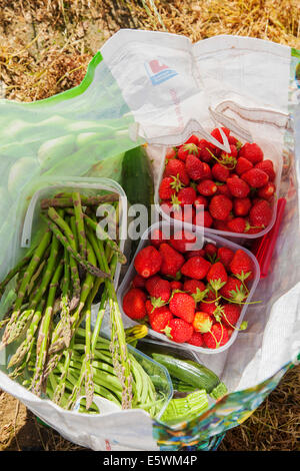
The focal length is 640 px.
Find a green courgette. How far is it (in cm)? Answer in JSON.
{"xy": [137, 181], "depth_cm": 82.5}
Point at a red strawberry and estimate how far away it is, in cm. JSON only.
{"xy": [135, 304], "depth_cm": 78.0}
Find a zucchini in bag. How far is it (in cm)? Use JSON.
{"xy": [192, 375], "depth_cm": 76.8}
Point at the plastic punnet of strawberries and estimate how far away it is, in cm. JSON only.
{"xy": [189, 289], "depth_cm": 78.3}
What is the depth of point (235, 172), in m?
0.819
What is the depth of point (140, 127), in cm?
74.8
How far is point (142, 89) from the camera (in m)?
0.727
